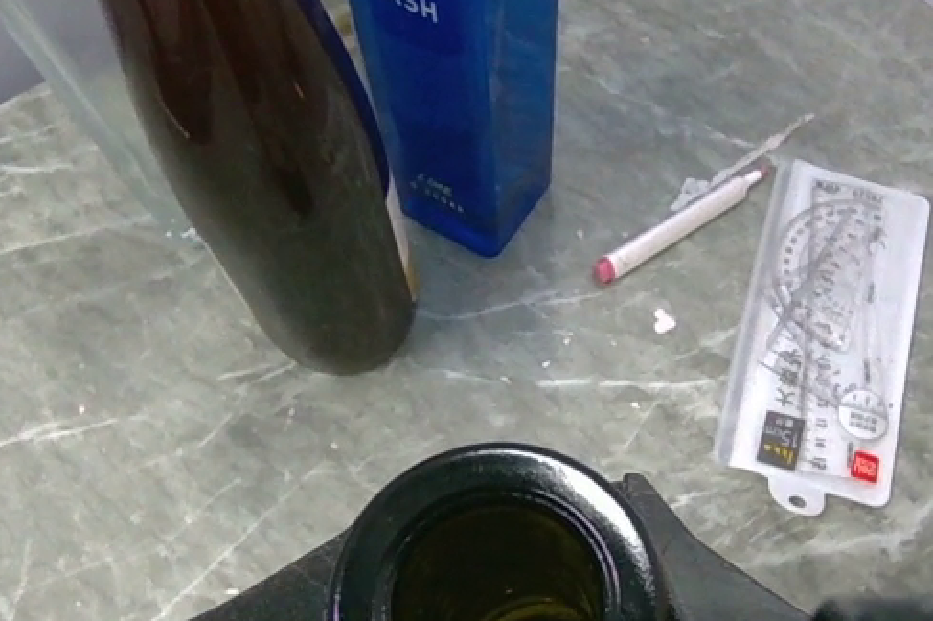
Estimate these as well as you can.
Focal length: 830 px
### Would a small leftward shift of the gripper, as seen by the wrist camera, take it away from or toward the pen at (686, 225)?
[A] away from
[B] toward
[A] away from

### For someone standing in front of the camera and facing it, is the ruler pack at (824, 336) to their right or left?
[A] left
[B] right
[A] left

### If the ruler pack at (824, 336) swapped spots with whatever lies at the centre of the frame, would the ruler pack at (824, 336) head left or right?
[A] right
[B] left
[B] left

